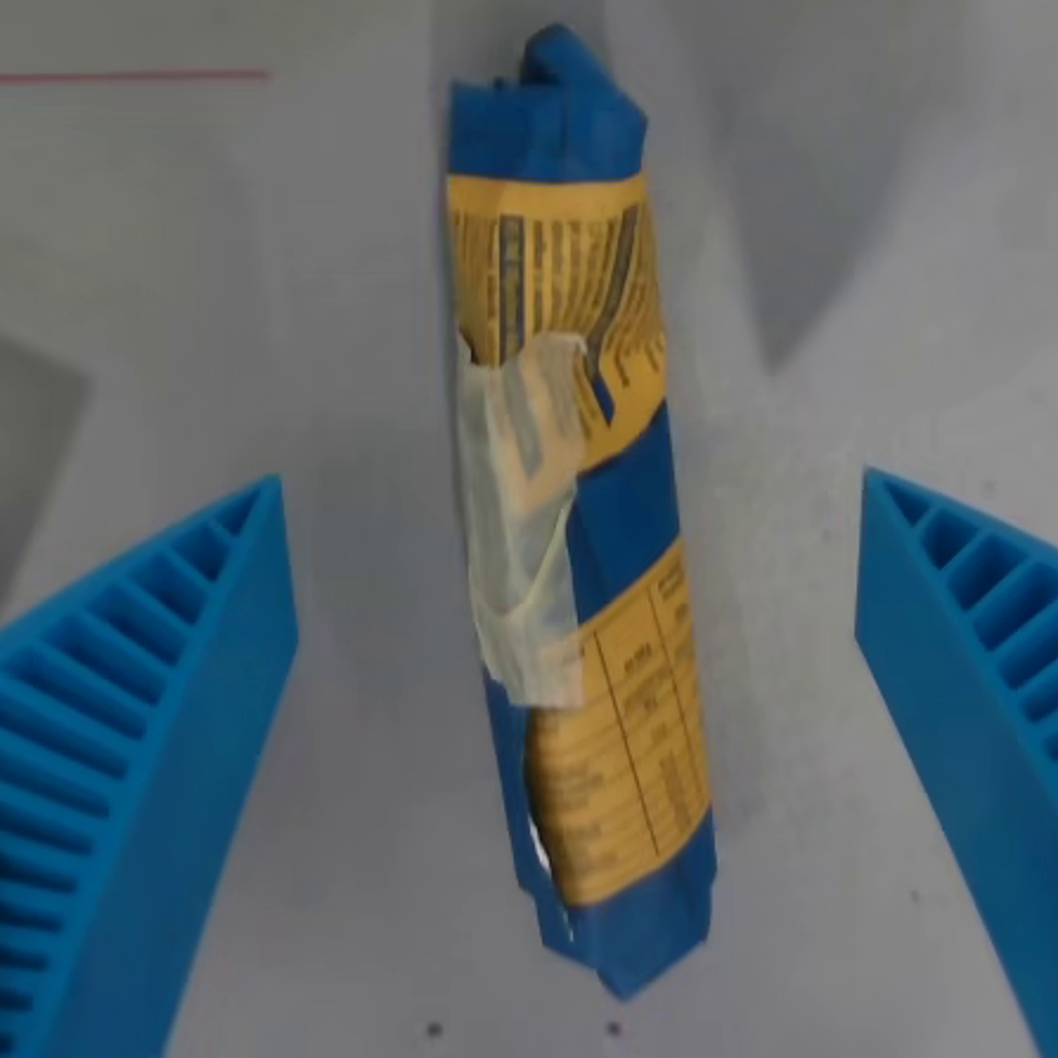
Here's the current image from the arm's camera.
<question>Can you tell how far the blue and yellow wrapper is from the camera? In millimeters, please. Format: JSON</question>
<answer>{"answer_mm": 229}</answer>
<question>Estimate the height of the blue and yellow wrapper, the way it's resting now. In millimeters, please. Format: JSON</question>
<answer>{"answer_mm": 36}</answer>
